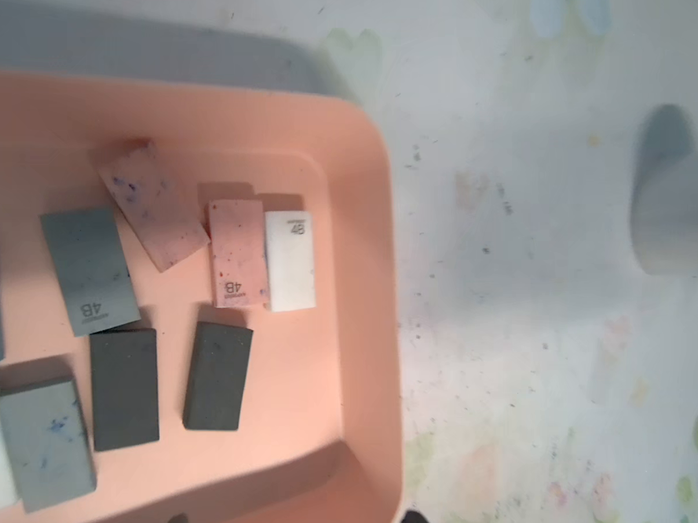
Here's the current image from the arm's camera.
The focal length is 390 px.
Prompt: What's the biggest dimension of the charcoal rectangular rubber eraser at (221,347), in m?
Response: about 0.045 metres

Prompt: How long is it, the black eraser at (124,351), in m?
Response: about 0.045 metres

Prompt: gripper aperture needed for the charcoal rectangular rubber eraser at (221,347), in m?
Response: about 0.025 metres

